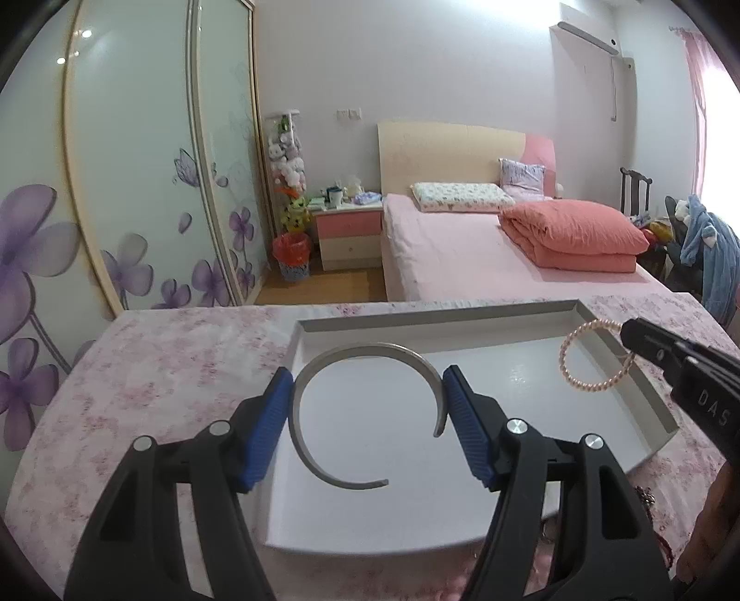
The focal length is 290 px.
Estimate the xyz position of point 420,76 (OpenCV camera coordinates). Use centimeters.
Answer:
(37.7, -163.6, 156.7)

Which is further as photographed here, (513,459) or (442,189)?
(442,189)

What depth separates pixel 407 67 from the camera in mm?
1529

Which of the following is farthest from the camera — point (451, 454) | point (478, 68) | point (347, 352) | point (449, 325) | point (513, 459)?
point (478, 68)

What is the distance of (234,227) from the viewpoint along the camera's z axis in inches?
59.36

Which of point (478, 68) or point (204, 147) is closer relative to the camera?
point (204, 147)

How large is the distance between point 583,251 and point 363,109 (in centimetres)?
169.8

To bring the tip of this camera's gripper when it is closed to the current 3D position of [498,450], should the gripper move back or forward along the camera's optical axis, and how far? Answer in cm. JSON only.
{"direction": "back", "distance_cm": 6.6}

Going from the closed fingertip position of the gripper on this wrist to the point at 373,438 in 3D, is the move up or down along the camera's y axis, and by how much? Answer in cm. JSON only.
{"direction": "down", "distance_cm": 6.9}

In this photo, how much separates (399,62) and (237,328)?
2161 mm

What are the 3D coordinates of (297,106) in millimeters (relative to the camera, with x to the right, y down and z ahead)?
(-526, -1433, 1676)

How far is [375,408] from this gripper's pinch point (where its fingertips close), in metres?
0.105

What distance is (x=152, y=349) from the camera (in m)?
0.288

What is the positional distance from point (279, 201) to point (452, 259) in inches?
56.13

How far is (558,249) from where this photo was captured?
3.152ft

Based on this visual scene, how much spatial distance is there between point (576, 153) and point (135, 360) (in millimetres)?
2973

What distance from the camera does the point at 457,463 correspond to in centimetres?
17.2

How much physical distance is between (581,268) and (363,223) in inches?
52.71

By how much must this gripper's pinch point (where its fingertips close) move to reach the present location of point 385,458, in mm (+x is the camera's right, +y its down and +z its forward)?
(12, 77, 51)

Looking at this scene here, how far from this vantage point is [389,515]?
0.470 ft

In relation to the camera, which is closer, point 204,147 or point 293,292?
point 204,147

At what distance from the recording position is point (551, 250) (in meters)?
0.993

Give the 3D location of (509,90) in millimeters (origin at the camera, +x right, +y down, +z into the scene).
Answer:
(1107, -1659, 1561)

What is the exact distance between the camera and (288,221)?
195.5 centimetres

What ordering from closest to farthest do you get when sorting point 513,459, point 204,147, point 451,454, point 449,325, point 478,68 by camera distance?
1. point 513,459
2. point 451,454
3. point 449,325
4. point 204,147
5. point 478,68

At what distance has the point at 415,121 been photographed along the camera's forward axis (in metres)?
1.755

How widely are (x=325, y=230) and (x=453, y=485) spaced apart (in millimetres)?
1841
